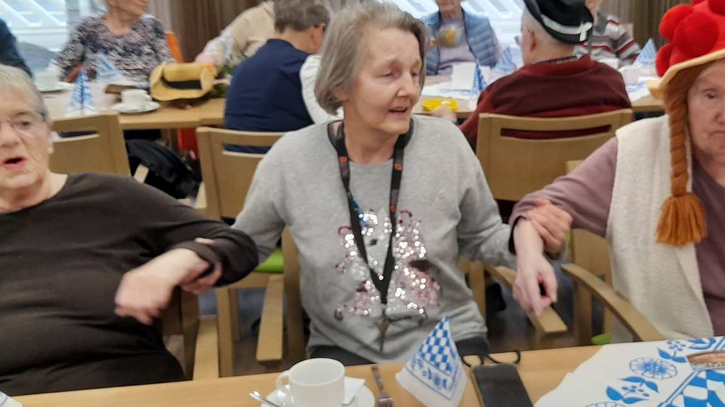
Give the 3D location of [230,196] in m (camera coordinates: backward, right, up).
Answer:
(-2.56, -0.40, 0.02)

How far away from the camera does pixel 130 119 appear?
3.38m

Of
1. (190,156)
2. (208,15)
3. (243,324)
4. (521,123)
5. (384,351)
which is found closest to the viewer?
(384,351)

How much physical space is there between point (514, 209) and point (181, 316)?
29.1 inches

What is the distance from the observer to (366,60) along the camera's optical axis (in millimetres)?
1820

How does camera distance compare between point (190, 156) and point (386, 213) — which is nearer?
point (386, 213)

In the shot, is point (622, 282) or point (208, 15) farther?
point (208, 15)

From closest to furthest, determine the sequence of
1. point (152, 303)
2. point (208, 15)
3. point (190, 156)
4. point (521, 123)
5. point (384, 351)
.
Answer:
point (152, 303)
point (384, 351)
point (521, 123)
point (190, 156)
point (208, 15)

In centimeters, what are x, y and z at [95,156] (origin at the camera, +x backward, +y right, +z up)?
(-282, -87, 16)

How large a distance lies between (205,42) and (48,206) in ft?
11.9

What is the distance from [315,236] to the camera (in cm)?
182

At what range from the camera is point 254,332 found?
3.23m

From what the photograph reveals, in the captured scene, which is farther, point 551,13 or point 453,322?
point 551,13

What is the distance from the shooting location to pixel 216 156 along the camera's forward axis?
8.20 ft

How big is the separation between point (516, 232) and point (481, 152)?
3.58ft

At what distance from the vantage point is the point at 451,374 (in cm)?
122

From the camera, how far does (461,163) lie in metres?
1.89

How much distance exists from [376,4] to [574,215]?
664 mm

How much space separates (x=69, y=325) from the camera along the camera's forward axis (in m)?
1.68

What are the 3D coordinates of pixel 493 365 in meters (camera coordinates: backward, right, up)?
(-1.34, 0.22, -0.27)

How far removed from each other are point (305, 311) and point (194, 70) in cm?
189

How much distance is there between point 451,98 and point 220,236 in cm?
194

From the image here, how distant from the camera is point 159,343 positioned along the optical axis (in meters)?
1.81
